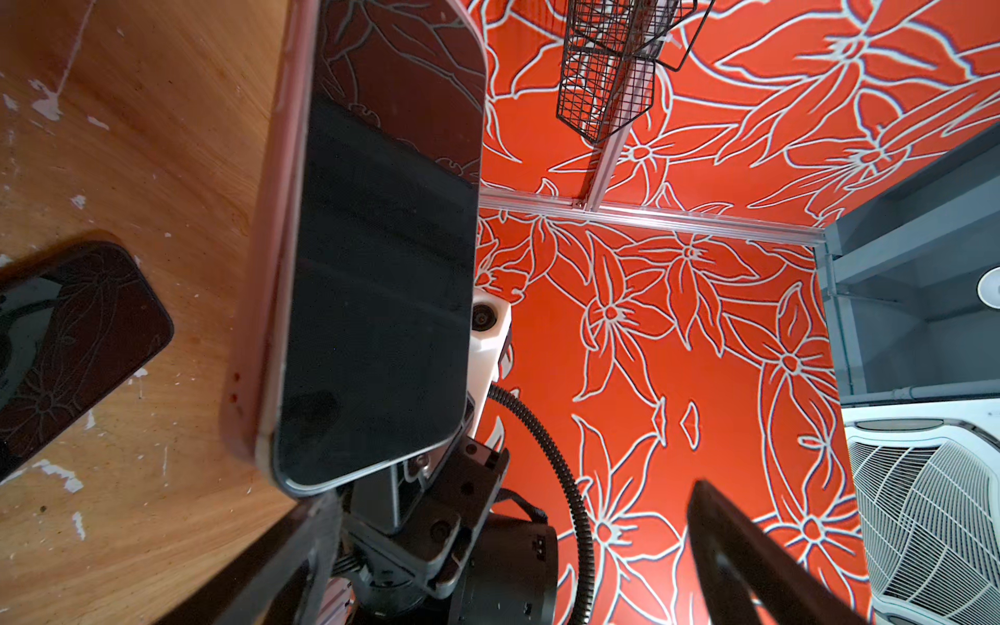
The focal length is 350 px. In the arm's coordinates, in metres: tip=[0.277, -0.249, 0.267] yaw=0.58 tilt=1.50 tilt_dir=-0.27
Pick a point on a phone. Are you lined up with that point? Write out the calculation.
Phone: at (345, 378)
Going straight down, the gripper lands at: (370, 488)
Error right in the image ≈ 0.025 m (measured parallel to the ground, though from here the point appears left of the landing spot)
Error up in the image ≈ 0.015 m
Image right, in the arm's axes = (cos(yaw), sin(yaw)) = (cos(0.58), sin(0.58)) = (0.836, 0.548)
Image up, in the arm's axes = (-sin(yaw), cos(yaw)) = (-0.548, 0.836)
Move = error right × image right + error up × image up = 0.025 × (0.836, 0.548) + 0.015 × (-0.548, 0.836) = (0.013, 0.026) m
Goal = tip + move = (0.277, -0.249) + (0.013, 0.026) = (0.290, -0.223) m
Distance to move = √(0.013² + 0.026²) = 0.029 m
Lined up (within 0.02 m)? 0.029 ≥ 0.02, so no
